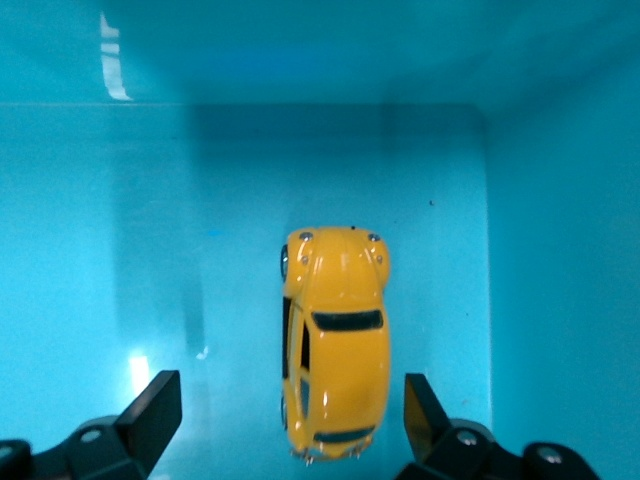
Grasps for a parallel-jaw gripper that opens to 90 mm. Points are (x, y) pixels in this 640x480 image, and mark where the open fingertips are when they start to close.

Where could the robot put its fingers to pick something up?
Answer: [[265, 337], [396, 338]]

